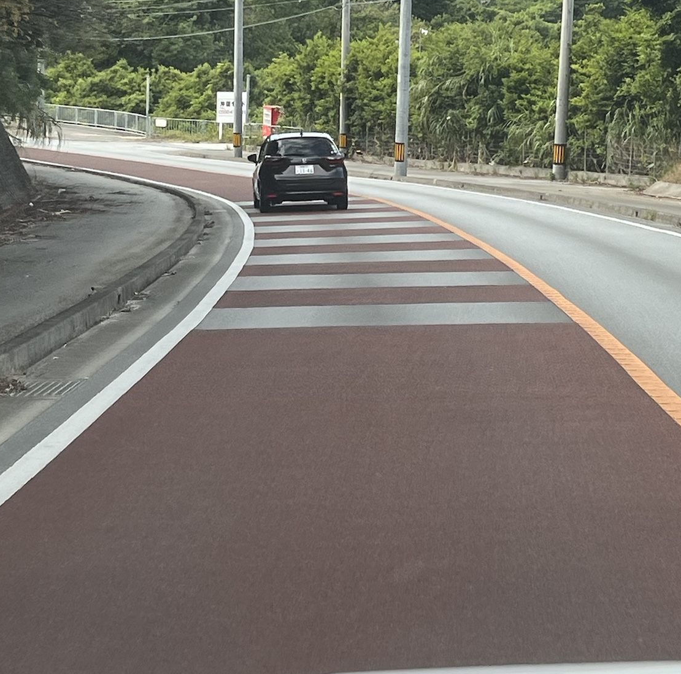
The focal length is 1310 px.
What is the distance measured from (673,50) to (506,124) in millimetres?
11827

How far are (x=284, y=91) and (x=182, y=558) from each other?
210 feet

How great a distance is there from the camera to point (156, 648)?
13.6 feet

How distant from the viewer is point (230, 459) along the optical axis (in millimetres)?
6623

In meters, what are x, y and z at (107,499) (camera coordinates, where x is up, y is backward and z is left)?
(-0.74, -5.92, 1.05)

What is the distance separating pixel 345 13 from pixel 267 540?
166ft

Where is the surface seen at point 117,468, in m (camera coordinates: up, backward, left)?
(-0.65, -6.49, 1.10)

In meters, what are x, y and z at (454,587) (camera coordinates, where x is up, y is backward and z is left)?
(-0.89, -4.67, -0.41)

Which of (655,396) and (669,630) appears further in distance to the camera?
(655,396)

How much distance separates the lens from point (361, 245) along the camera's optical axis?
18.6m

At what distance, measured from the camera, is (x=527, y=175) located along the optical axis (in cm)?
4252

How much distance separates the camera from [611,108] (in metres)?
38.2

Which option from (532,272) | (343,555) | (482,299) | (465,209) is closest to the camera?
(343,555)

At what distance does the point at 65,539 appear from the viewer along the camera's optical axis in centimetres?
534

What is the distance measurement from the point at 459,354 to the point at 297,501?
156 inches

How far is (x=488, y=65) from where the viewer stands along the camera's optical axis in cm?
4601

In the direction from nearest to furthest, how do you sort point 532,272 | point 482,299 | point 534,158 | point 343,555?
point 343,555 < point 482,299 < point 532,272 < point 534,158

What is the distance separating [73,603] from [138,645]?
1.63 feet

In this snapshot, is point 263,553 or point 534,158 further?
point 534,158

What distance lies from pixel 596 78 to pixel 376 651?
3646cm

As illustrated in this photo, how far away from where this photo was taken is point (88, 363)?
31.3 feet

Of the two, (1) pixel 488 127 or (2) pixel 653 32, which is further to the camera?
(1) pixel 488 127

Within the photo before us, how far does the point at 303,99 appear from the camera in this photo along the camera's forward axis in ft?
211
